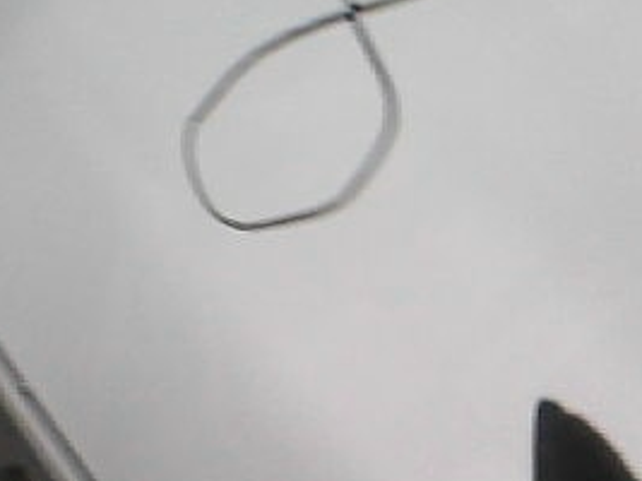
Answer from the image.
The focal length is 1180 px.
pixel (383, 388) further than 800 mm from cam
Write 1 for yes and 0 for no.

0

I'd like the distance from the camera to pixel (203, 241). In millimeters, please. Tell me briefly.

In camera coordinates, pixel (203, 241) has a depth of 429 mm.

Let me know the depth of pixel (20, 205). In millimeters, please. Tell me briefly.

The distance between the lens and pixel (20, 205) is 489 mm.

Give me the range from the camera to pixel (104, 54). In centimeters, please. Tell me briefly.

The camera sees pixel (104, 54) at a depth of 44.8 cm.

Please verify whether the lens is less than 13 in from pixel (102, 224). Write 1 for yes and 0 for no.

0

